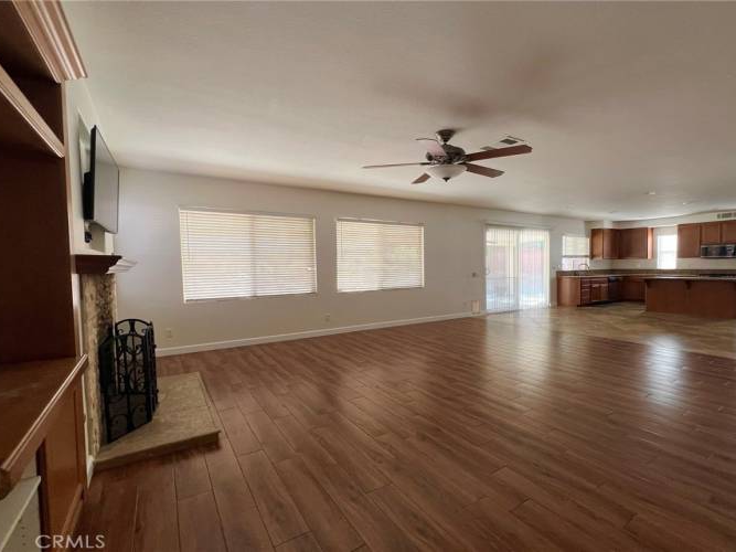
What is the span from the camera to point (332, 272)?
6.06 metres

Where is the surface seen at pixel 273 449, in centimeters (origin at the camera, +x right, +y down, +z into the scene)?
(-63, 117, 236)

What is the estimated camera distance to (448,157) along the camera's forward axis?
3147mm

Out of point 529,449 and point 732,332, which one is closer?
point 529,449

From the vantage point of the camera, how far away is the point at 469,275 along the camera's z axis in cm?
777

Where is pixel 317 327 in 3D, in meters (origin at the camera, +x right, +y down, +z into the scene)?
(-0.84, 0.88, 5.95)

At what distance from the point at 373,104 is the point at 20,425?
8.78ft

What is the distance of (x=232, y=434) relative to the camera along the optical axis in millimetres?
2607

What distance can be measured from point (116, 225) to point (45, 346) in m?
1.86

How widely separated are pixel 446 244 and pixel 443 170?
4.36 m

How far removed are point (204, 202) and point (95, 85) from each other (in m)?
2.54

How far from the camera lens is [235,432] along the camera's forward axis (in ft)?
8.65

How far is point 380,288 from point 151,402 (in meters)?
4.35

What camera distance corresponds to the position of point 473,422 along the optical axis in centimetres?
260

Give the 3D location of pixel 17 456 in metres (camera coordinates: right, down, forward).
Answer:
(-0.78, 0.40, 0.82)

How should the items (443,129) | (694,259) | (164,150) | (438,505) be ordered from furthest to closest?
1. (694,259)
2. (164,150)
3. (443,129)
4. (438,505)

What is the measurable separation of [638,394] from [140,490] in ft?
12.7

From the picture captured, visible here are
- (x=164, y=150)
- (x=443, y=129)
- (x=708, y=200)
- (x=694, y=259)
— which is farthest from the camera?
(x=694, y=259)

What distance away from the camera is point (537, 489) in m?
1.80

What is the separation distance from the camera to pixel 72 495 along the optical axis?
1711 mm

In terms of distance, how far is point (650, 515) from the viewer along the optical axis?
1.57m

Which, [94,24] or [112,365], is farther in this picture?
[112,365]

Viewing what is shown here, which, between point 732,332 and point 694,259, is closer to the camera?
point 732,332
